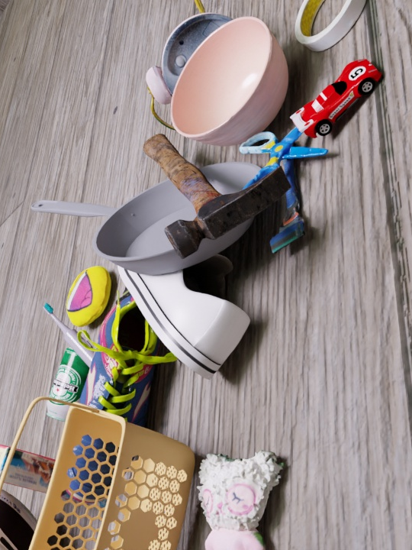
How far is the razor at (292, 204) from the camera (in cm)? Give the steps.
Edge pixels: (290, 159), (279, 250)
Physical size across the line of sight: about 9.3 cm
Apparent size = sqrt((290 - 279)^2 + (250 - 159)^2) = 92 px
Focal length: about 700 px
Depth = focal length * physical size / apparent size = 700 * 9.3 / 92 = 70.8 cm
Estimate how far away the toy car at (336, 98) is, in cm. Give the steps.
Edge pixels: (301, 132), (374, 64)
Physical size across the line of sight: about 9.7 cm
Apparent size = sqrt((374 - 301)^2 + (132 - 64)^2) = 100 px
Depth = focal length * physical size / apparent size = 700 * 9.7 / 100 = 67.9 cm
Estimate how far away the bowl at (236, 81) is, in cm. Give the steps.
Edge pixels: (233, 19), (233, 145)
Physical size across the line of sight: about 14.5 cm
Apparent size = 145 - 19 = 126 px
Depth = focal length * physical size / apparent size = 700 * 14.5 / 126 = 80.6 cm
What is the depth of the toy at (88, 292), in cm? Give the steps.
Edge pixels: (98, 266), (78, 326)
Physical size across the line of sight: about 9.4 cm
Apparent size = sqrt((98 - 78)^2 + (326 - 266)^2) = 63 px
Depth = focal length * physical size / apparent size = 700 * 9.4 / 63 = 104.4 cm
